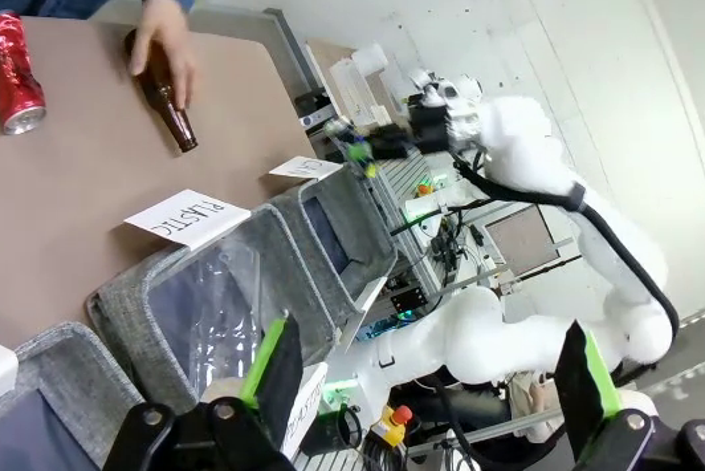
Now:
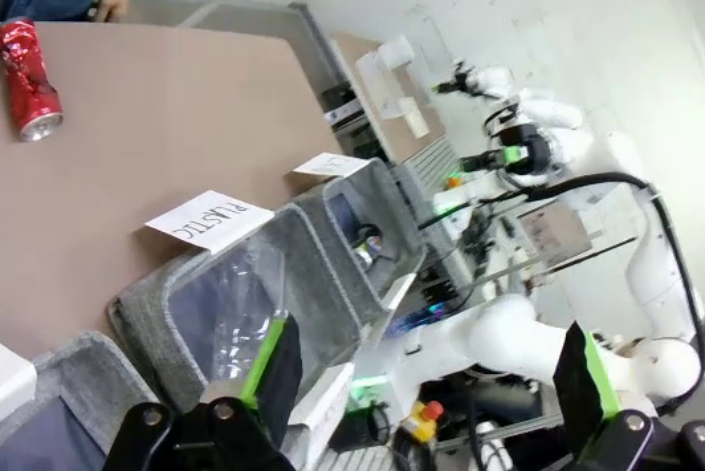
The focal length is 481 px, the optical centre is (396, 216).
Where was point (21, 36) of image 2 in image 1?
[7, 29]
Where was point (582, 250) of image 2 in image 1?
[549, 258]
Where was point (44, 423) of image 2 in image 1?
[22, 417]
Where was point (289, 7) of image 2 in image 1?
[264, 12]
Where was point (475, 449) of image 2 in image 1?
[446, 453]
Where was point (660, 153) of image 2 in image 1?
[630, 163]
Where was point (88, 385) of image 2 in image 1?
[66, 379]
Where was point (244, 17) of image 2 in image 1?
[220, 21]
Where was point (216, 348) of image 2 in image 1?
[192, 346]
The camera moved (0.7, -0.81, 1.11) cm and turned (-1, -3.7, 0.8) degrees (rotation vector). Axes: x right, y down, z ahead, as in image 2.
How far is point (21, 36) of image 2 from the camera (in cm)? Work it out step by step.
Same point in image 1: (7, 29)
Lens distortion: too large to triangulate
Depth ≈ 36.1 cm
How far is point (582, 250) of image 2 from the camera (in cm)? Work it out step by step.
Same point in image 1: (549, 258)
Lens distortion: too large to triangulate
Depth ≈ 258.2 cm
